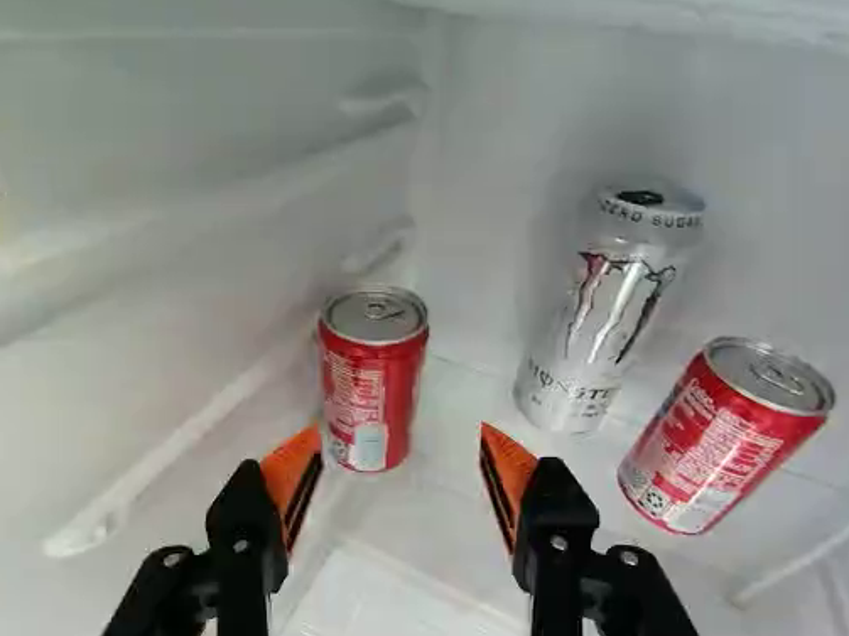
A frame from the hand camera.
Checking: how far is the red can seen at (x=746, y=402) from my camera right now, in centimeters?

Around 17.6 cm.

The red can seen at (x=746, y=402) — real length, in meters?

That's around 0.109 m.

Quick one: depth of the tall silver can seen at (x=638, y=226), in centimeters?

That's 19.2 cm.

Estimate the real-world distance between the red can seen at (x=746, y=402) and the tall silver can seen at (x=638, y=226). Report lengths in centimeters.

It's about 9.2 cm.

